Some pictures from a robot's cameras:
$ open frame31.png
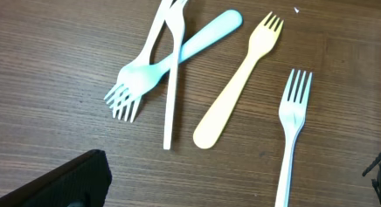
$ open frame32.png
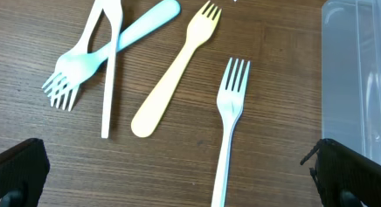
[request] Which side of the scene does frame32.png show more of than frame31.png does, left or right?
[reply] right
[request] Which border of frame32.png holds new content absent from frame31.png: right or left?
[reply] right
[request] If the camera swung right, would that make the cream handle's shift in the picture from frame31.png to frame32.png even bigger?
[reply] yes
